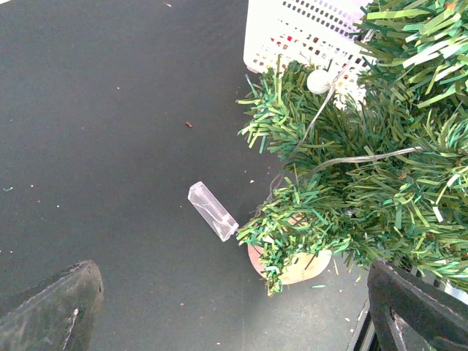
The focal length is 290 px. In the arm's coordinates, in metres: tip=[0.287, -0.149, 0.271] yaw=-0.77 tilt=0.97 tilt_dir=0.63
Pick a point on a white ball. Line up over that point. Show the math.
White ball: at (319, 80)
Going straight down, the gripper lands at: (178, 316)
Offset right in the image: about 0.059 m
Offset up in the image: about 0.130 m
Image right, in the arm's axes = (cos(yaw), sin(yaw)) = (cos(-0.77), sin(-0.77)) = (0.718, -0.696)
Image up, in the arm's axes = (-sin(yaw), cos(yaw)) = (0.696, 0.718)
Move = offset right * image right + offset up * image up = 0.059 * (0.718, -0.696) + 0.130 * (0.696, 0.718) = (0.133, 0.052) m
Goal = tip + move = (0.287, -0.149) + (0.133, 0.052) = (0.420, -0.097) m
Distance to move = sqrt(0.133^2 + 0.052^2) = 0.143 m
Lined up to begin with (within 0.02 m)? 0.143 >= 0.02, so no
